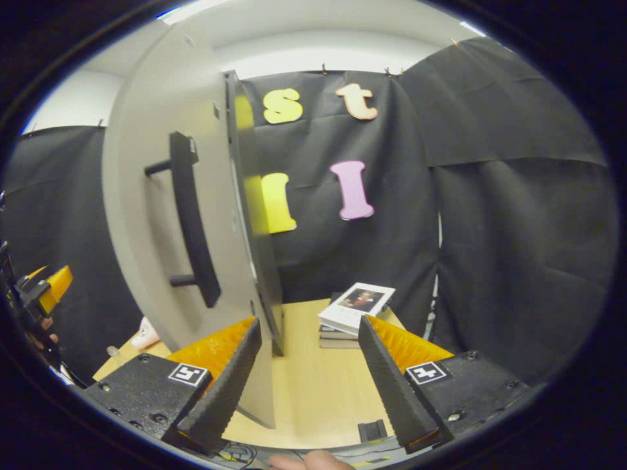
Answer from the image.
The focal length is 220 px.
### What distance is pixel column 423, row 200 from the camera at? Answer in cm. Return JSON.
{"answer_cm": 97.8}

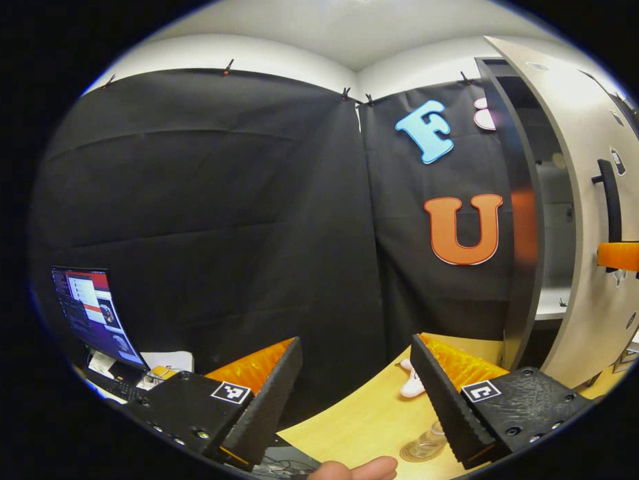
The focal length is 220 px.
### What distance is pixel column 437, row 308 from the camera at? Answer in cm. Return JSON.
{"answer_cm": 75.2}

